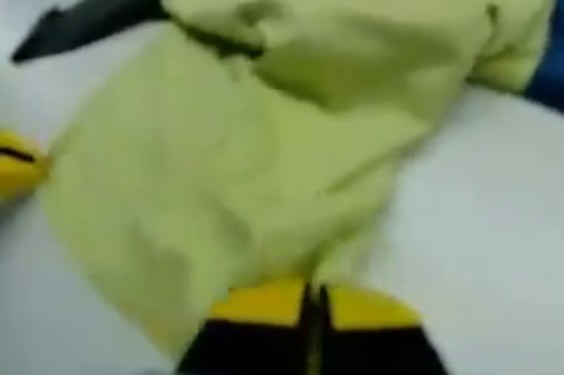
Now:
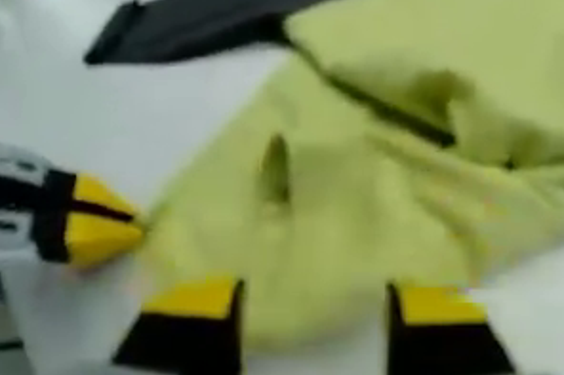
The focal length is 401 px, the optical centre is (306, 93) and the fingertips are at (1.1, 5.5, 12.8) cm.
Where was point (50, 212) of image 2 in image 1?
out of view
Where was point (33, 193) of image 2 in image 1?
out of view
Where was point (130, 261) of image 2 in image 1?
[34, 197]
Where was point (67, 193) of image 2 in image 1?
out of view
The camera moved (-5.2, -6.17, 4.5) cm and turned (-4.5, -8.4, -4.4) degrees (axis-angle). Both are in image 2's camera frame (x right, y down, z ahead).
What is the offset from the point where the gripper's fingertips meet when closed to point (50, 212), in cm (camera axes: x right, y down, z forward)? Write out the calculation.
Match in image 1: out of view, so can't triangulate
Estimated depth ≈ 18.4 cm
Right of the camera ≈ -14.3 cm
Down from the camera ≈ 6.7 cm
Offset = (right, down, depth) − fingertips = (-14.3, 6.7, 18.4) − (1.1, 5.5, 12.8) = (-15.4, 1.2, 5.6) cm
Would the fingertips close on that exact spot? no
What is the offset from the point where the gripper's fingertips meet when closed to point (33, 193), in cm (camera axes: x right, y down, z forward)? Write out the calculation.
Match in image 1: out of view, so can't triangulate
Estimated depth ≈ 18.8 cm
Right of the camera ≈ -15.8 cm
Down from the camera ≈ 5.8 cm
Offset = (right, down, depth) − fingertips = (-15.8, 5.8, 18.8) − (1.1, 5.5, 12.8) = (-16.9, 0.3, 6.0) cm
Would the fingertips close on that exact spot? no
